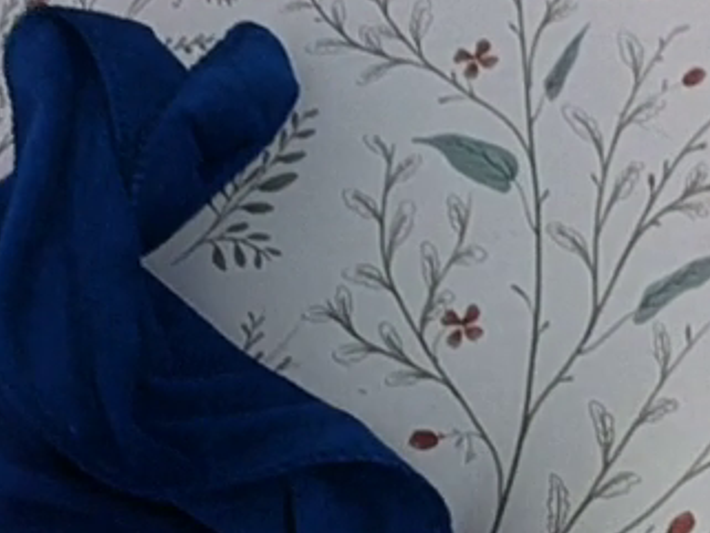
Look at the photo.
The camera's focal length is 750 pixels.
Operator: From this vantage point, how far off is the spot at [600, 166]?
Robot: 207 mm.
Operator: How far is it from the spot at [673, 34] over to the spot at [414, 129]?
Robot: 87 mm.
Operator: How much distance separates the camera from the spot at [304, 410]?
Robot: 192 mm.
Operator: Tell me the distance from the viewpoint to the spot at [673, 34].
Robot: 211 mm.
Operator: Estimate the extra distance from the camera to the spot at [414, 129] compared with the spot at [321, 472].
Robot: 52 mm.
Operator: Find the distance between the spot at [620, 197] and the camera.
Robot: 201 mm.
Operator: How far does the camera sit from the spot at [246, 129]?
Robot: 237 mm.
Operator: how far between the spot at [321, 472] and the spot at [246, 129]
Robot: 113 mm.
